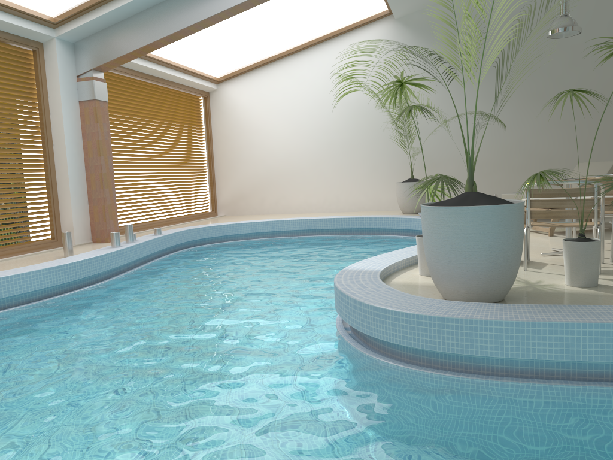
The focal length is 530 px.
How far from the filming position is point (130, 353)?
3.60 meters

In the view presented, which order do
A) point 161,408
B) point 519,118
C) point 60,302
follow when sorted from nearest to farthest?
1. point 161,408
2. point 60,302
3. point 519,118

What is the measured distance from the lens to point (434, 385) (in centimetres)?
281

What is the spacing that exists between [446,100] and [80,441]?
34.5 ft

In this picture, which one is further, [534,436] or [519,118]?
[519,118]

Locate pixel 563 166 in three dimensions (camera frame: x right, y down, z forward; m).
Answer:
(5.26, -1.30, 10.86)

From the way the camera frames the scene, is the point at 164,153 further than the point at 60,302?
Yes

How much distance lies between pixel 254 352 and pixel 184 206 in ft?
29.6

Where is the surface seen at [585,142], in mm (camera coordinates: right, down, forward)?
(5632, -1769, 10707)

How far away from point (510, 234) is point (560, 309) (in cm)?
56

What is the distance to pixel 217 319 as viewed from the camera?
4.37m

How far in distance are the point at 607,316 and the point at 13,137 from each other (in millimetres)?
7707

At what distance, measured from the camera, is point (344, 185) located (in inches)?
480

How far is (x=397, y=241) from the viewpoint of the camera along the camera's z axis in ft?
28.3

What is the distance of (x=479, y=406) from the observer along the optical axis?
254 centimetres

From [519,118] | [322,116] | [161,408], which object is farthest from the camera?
[322,116]

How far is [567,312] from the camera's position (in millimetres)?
2837

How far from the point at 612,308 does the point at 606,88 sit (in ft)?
30.6

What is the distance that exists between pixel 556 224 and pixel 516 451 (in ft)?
9.59

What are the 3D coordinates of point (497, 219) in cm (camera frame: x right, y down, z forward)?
(116, -6, 322)

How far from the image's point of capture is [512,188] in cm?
1119

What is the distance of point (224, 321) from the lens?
4.30 metres

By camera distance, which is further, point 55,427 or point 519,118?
point 519,118
